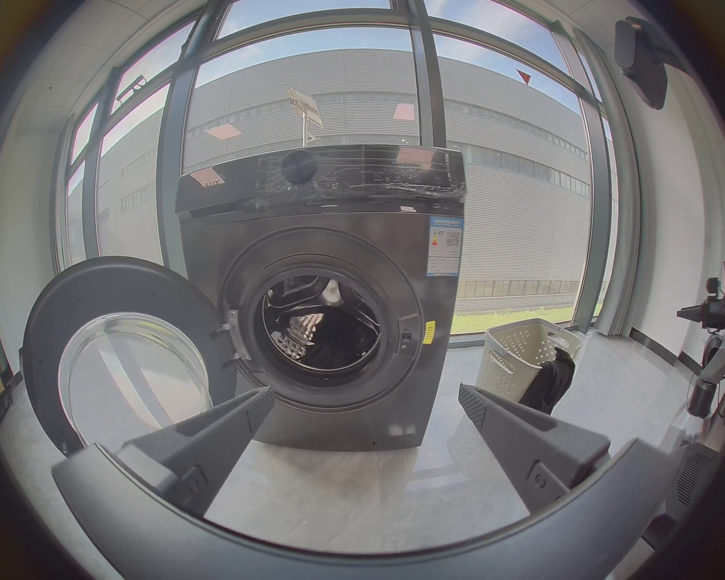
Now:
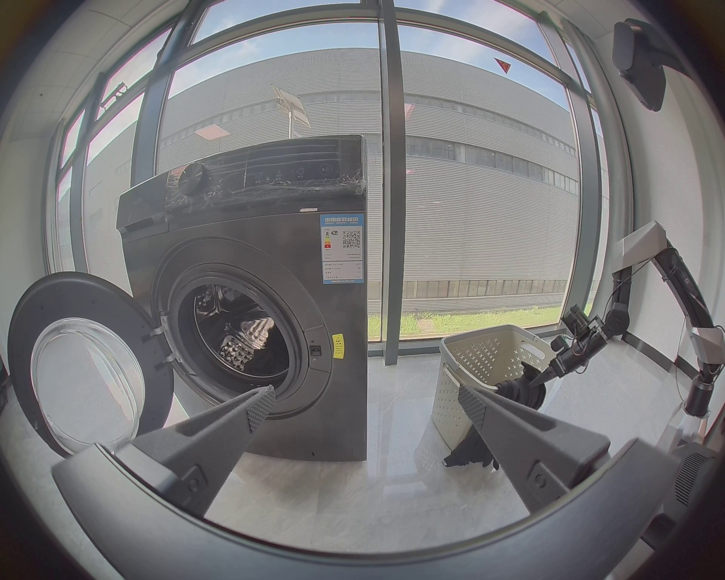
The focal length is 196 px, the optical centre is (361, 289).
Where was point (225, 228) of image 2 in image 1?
[336, 220]
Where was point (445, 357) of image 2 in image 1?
[492, 345]
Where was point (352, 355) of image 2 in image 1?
[438, 341]
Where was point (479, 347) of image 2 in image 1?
[513, 338]
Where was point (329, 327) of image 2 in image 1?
[424, 315]
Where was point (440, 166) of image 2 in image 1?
[473, 173]
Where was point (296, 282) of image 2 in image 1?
[402, 274]
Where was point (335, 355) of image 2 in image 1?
[425, 341]
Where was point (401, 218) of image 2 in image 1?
hidden
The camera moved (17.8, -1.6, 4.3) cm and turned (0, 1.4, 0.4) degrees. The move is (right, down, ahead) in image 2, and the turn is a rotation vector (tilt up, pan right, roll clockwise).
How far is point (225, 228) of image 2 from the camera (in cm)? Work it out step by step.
In image 1: (336, 220)
Lens distortion: too large to triangulate
Depth by eye: about 28.4 cm
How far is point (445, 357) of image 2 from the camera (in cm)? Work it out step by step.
In image 1: (492, 345)
Lens distortion: too large to triangulate
Depth by eye: about 54.6 cm
